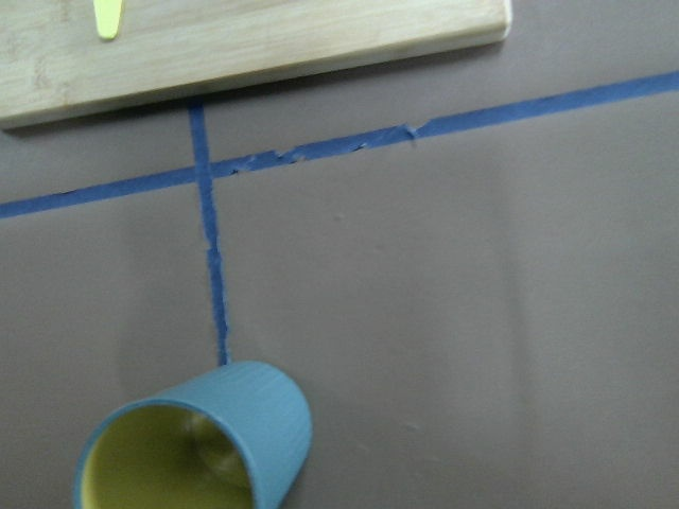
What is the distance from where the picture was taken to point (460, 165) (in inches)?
10.87

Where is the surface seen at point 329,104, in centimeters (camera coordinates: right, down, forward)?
(-0.7, -8.8, 28.9)

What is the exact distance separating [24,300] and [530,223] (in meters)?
0.319

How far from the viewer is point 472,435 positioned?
0.892 feet

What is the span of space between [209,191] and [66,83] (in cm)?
11.0

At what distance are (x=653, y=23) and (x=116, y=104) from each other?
30.9cm

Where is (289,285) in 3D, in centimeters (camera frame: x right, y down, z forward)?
(-3.1, 2.0, 29.2)

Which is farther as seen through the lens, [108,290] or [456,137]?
[108,290]

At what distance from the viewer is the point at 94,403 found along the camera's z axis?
0.311 metres

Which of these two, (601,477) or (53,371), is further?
(53,371)

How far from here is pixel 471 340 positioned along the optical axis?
27.3cm

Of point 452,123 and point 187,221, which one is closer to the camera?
point 452,123

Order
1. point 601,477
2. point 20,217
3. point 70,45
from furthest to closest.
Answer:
point 20,217 > point 70,45 > point 601,477

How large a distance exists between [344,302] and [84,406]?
0.595 feet

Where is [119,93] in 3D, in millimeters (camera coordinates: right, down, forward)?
(-133, -95, 294)

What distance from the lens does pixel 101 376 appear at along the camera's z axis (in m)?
0.311

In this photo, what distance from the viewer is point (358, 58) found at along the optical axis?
275mm

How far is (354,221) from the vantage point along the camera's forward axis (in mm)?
286

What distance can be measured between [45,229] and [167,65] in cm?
13.5

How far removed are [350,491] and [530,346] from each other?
5.19 inches

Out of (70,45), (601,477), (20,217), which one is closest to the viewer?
(601,477)

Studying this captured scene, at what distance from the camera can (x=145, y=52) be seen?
292mm

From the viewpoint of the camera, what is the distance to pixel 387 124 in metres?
0.283
